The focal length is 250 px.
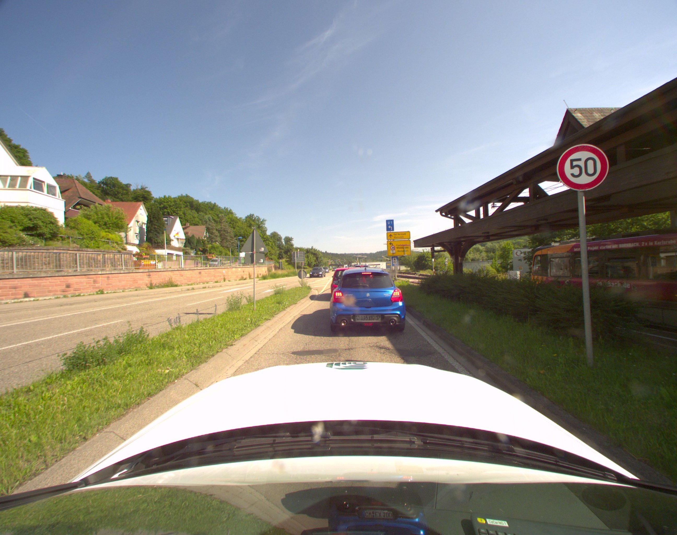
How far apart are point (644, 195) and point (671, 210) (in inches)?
93.6

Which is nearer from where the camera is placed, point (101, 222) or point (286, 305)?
point (286, 305)

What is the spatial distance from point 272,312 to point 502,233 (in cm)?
928

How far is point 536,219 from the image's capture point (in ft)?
22.7

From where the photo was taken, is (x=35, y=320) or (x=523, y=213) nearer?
(x=523, y=213)

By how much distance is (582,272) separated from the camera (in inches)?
676

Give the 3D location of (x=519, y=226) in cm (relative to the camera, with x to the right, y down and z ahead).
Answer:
(559, -124, 804)

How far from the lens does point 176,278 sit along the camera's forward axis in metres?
19.8

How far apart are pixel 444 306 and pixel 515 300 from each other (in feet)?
7.15

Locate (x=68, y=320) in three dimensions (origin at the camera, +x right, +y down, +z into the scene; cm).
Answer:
(-850, 165, 784)

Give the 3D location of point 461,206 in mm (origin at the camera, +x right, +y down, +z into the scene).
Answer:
(6119, -3012, 13069)

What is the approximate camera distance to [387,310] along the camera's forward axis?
5.49 m

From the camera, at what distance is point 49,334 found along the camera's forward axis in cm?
607

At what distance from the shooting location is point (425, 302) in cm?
853

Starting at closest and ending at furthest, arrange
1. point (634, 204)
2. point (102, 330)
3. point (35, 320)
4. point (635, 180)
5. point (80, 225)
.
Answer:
point (635, 180)
point (634, 204)
point (102, 330)
point (35, 320)
point (80, 225)

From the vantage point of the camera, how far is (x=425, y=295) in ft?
35.5

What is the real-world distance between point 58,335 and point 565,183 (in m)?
10.3

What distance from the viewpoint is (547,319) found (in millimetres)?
4943

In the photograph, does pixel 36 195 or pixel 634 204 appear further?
pixel 36 195

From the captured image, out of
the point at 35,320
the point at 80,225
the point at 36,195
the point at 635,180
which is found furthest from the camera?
the point at 36,195

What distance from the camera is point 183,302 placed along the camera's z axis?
1160 cm

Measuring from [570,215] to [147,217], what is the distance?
65.0 meters

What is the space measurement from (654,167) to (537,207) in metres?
2.55
